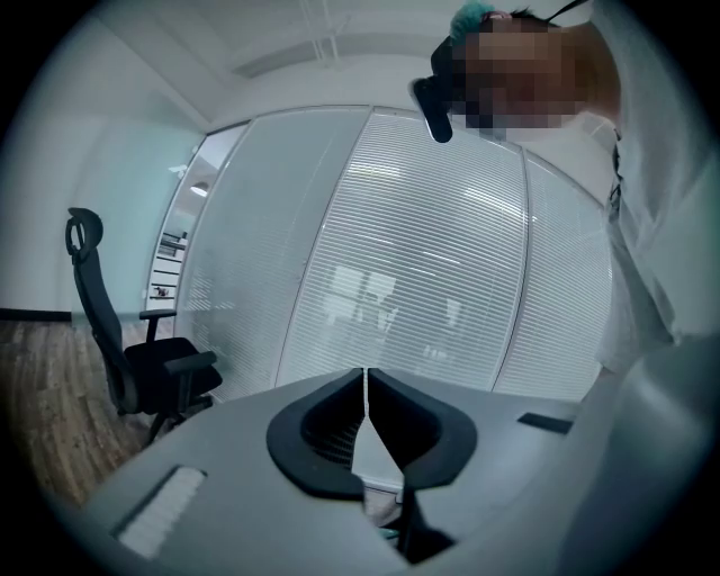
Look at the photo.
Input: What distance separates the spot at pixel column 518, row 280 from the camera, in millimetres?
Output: Approximately 702 millimetres.
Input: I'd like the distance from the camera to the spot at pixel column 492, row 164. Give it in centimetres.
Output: Approximately 75.6 centimetres.
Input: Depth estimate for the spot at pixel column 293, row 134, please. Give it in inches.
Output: Approximately 37.3 inches.
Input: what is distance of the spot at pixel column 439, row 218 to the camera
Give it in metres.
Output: Approximately 0.782 metres.
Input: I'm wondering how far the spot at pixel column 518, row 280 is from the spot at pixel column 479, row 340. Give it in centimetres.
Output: Approximately 38.1 centimetres.
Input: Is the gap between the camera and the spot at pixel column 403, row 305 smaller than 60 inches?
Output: Yes.
